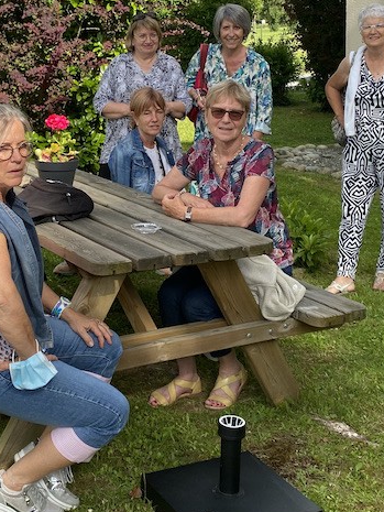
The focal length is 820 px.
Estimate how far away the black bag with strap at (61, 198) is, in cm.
411.3
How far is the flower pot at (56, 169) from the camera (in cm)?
473.0
